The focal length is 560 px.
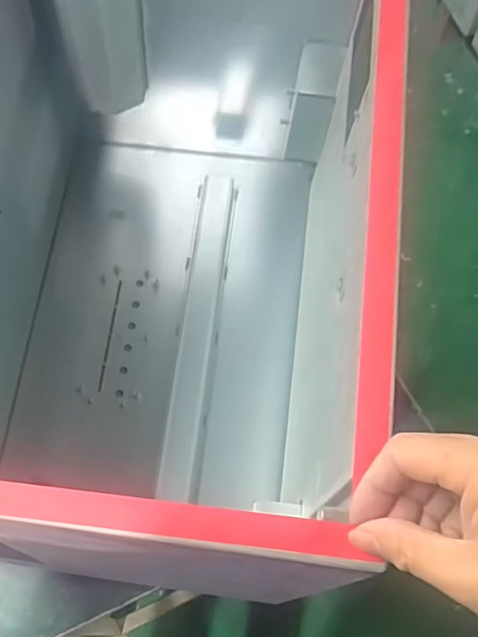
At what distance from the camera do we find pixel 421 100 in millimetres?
1924

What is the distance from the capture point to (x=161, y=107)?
29.44 inches

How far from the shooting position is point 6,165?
543mm

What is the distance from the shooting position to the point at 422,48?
77.33 inches

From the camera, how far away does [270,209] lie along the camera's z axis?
0.74m

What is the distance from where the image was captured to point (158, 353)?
24.93 inches

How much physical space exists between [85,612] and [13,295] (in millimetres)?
326

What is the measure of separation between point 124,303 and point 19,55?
24.2 centimetres

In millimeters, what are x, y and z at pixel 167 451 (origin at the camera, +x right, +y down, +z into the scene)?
(-74, 139, 546)

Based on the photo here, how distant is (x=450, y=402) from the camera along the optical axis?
1.48 metres

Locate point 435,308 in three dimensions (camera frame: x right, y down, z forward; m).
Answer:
(0.507, 0.008, 1.606)

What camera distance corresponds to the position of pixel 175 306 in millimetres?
659

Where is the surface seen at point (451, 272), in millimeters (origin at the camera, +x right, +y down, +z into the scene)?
(550, -82, 1643)

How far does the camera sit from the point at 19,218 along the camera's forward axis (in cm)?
58.0

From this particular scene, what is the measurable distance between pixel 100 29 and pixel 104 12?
0.049 ft

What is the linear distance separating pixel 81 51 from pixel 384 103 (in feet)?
1.22

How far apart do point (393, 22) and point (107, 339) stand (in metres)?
0.38
